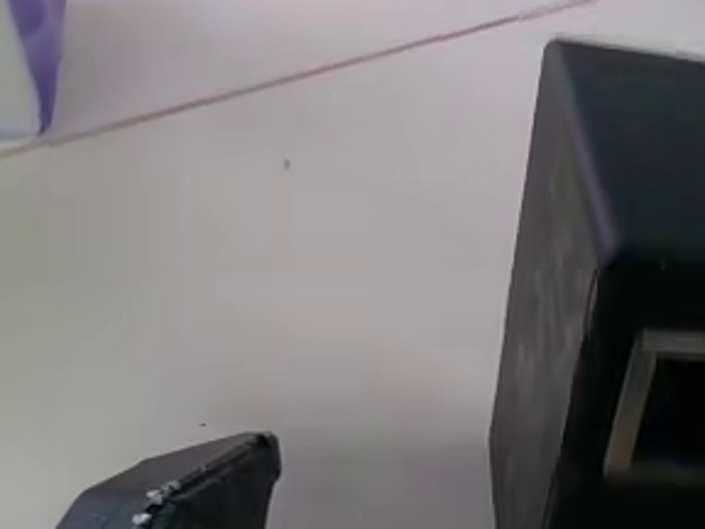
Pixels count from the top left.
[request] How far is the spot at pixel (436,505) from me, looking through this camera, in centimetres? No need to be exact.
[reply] ~12 cm
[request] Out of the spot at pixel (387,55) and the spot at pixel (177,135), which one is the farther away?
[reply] the spot at pixel (387,55)
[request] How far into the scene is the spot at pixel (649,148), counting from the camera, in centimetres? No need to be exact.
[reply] ~9 cm
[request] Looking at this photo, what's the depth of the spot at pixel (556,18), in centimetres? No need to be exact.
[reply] ~28 cm
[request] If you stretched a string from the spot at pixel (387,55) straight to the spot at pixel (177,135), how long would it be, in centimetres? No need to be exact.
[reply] ~6 cm
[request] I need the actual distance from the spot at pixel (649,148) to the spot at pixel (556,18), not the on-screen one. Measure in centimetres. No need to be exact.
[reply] ~20 cm
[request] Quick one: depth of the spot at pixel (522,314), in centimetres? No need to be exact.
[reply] ~11 cm
